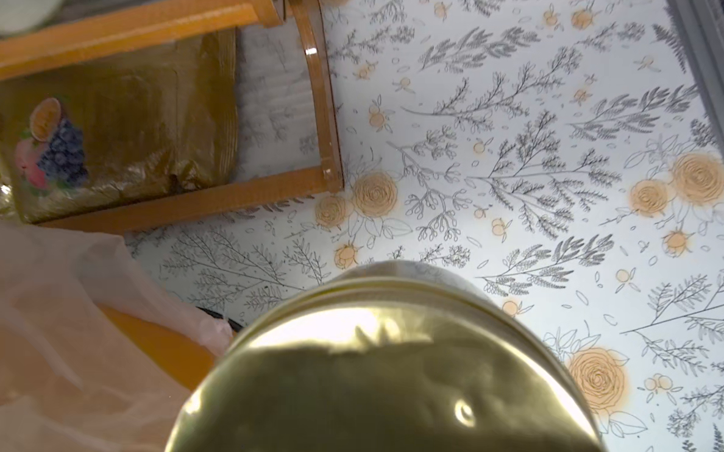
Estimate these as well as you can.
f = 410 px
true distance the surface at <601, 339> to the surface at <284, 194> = 271 millimeters
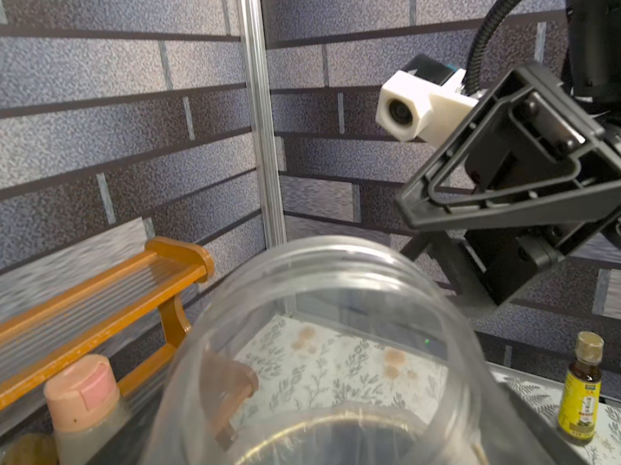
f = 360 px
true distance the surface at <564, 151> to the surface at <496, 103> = 32 millimeters
